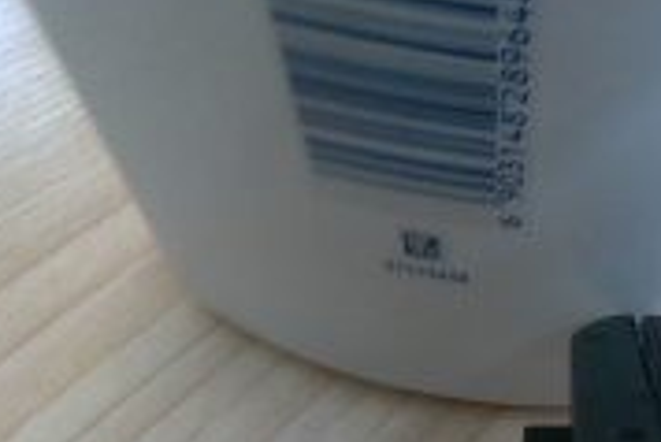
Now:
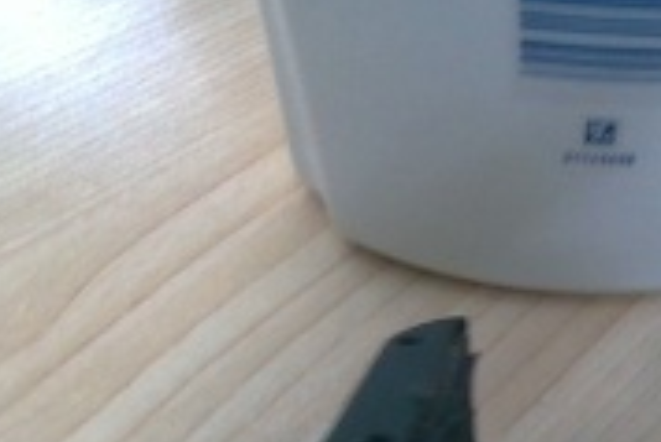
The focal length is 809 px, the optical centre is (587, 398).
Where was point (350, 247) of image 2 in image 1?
[213, 318]
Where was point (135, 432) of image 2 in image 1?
out of view
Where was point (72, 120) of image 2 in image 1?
out of view
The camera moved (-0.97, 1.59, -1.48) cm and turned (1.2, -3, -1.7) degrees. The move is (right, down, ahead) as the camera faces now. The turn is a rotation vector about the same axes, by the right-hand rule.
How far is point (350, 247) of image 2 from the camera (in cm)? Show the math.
Match in image 1: (213, 318)
Lens distortion: small
Corrected for the turn = (213, 318) rotated by (-1.2, 3, 1.7) degrees = (266, 326)
Shift in x = 266 - 350 = -84 px
Pixels from centre = 266 - 587 = -321 px
Depth = (focal length * move right - pixels from centre * move ahead) / shift = (809 * (-0.97) - (-321) * (-1.48)) / (-84) = (-784.73 - 475.08) / (-84) = -1259.81 / (-84) = 15.0 cm
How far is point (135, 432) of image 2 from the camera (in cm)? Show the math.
Match in image 1: out of view, so can't triangulate
Depth by eye ≈ 13.0 cm
